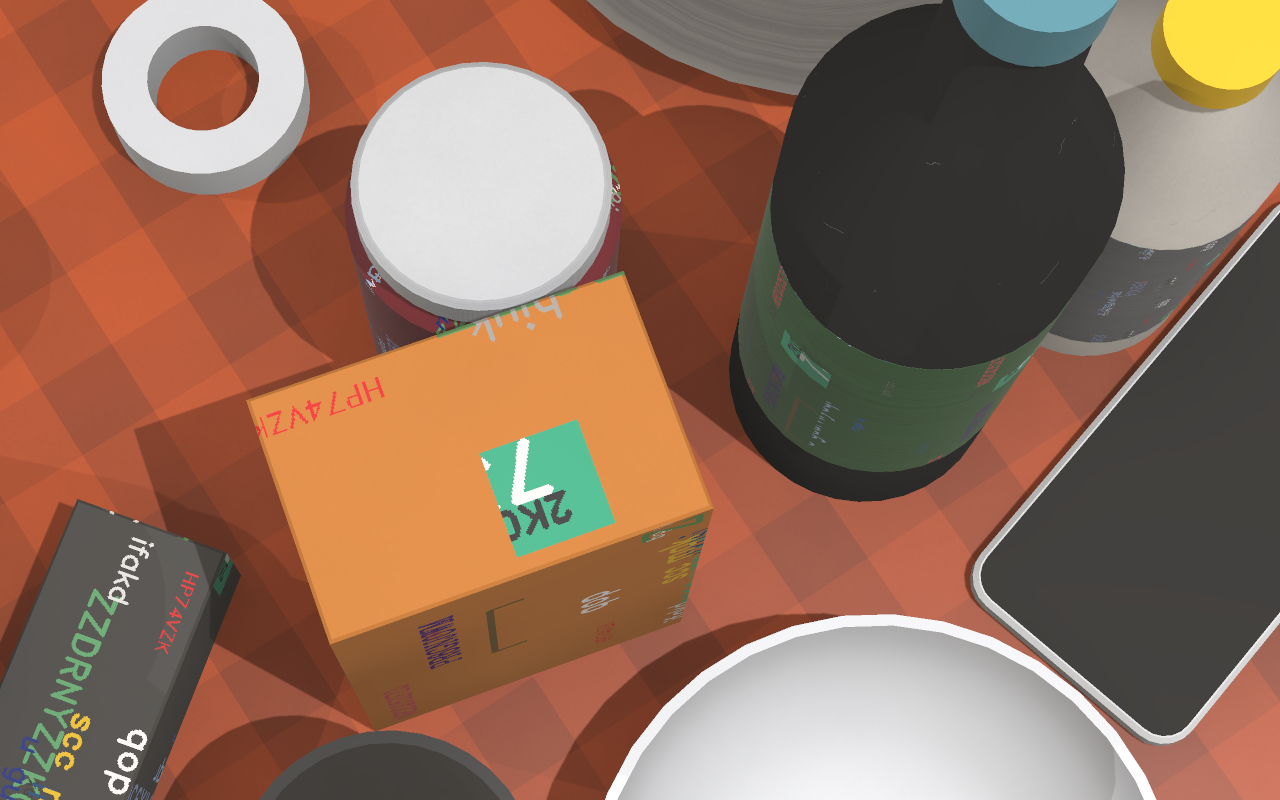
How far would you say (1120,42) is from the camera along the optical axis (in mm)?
646

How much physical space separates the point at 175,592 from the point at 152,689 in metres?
0.03

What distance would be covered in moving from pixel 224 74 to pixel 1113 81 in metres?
0.28

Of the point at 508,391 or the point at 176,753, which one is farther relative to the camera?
the point at 176,753

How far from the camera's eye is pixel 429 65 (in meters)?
0.79

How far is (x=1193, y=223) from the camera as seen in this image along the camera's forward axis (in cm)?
65.7

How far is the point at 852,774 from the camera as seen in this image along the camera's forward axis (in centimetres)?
73.9

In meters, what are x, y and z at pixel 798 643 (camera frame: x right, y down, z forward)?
(0.042, 0.064, 0.705)

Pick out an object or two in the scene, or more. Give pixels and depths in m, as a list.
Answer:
- bottle (922, 238): 0.563 m
- box (489, 499): 0.597 m

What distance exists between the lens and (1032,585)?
75.1 cm

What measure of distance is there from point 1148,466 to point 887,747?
11.1 cm

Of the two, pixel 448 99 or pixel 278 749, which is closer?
pixel 448 99

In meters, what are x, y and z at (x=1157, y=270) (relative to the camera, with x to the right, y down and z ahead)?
(0.134, -0.034, 0.693)

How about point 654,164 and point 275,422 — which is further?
point 654,164

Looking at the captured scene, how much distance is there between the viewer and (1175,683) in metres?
0.75

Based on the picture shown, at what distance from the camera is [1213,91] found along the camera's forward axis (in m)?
0.61

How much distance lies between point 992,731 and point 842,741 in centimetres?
4.1

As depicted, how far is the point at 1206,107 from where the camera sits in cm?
62.3
